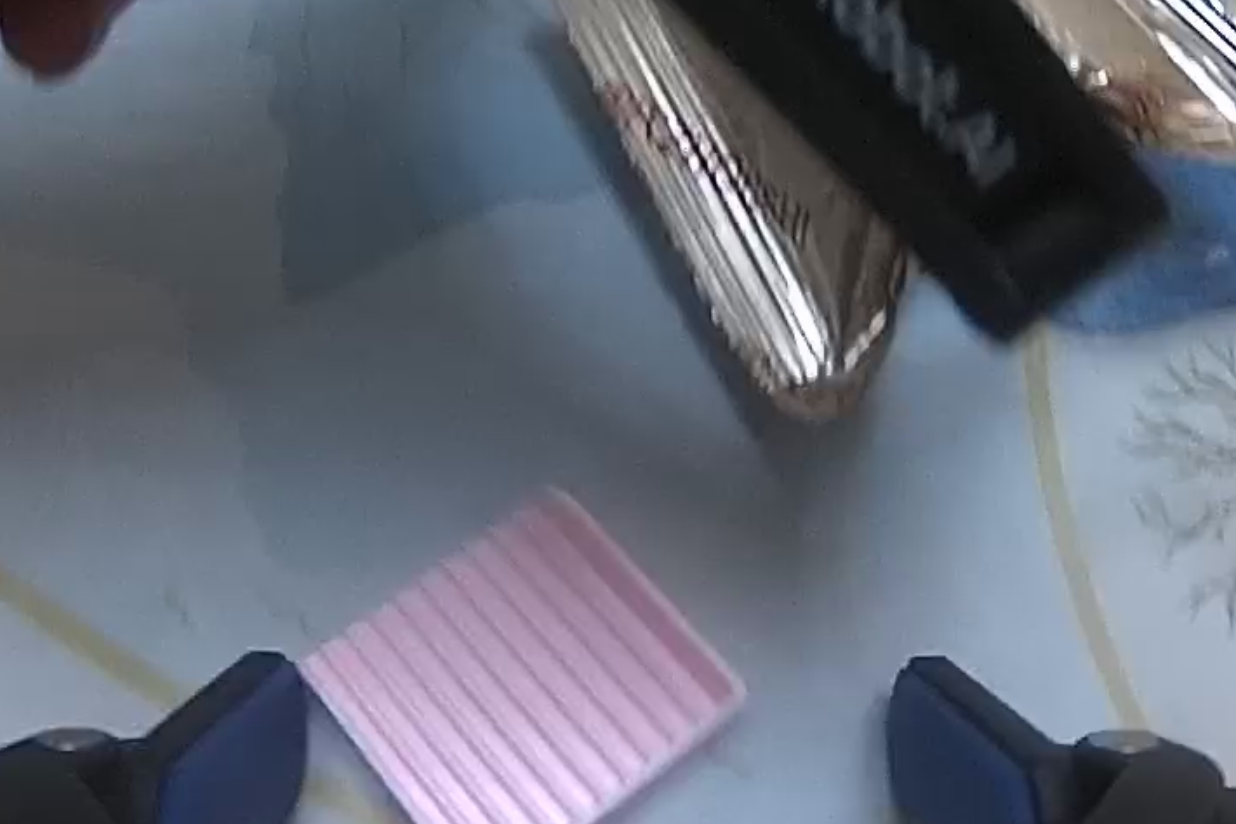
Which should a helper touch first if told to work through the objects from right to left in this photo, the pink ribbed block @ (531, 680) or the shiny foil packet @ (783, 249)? the shiny foil packet
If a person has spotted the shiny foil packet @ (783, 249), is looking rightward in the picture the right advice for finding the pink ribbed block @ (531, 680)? no
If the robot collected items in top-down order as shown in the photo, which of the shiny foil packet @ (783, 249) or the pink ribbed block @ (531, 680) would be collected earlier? the shiny foil packet
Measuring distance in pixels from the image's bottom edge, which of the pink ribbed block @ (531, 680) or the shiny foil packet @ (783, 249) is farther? the shiny foil packet
